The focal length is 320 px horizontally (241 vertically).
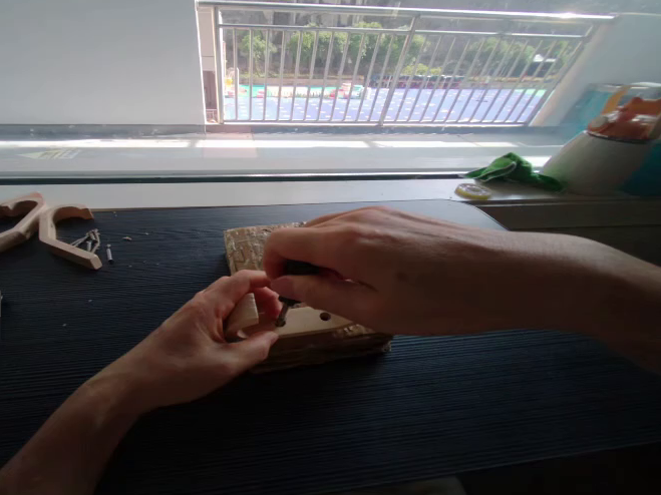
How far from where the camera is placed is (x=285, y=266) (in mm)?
173

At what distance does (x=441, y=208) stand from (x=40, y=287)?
1.808 ft

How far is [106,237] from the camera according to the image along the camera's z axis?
36.2cm

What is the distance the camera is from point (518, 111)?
3.508 m

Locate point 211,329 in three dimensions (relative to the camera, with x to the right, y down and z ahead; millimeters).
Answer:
(-77, 70, 208)

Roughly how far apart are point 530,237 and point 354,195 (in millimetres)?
436

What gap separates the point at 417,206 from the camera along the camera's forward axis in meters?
0.545

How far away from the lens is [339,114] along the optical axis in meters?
2.857

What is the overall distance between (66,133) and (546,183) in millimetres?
864

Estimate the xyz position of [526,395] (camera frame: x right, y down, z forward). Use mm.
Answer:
(139, 143, 306)

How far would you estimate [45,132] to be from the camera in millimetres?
401

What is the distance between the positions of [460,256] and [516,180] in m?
0.664

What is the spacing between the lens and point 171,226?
407mm

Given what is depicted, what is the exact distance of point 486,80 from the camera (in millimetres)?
3092

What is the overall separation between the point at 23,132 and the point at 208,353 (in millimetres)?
548

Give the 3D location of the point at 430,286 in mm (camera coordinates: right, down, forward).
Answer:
(35, 18, 134)

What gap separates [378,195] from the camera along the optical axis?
577 millimetres
